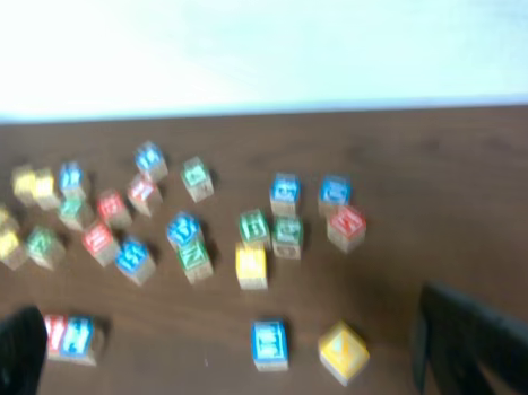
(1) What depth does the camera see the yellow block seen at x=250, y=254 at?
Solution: 39.1 centimeters.
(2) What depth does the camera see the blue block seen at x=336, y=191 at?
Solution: 42.2 centimeters.
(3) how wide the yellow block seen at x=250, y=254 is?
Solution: 3.0 centimeters.
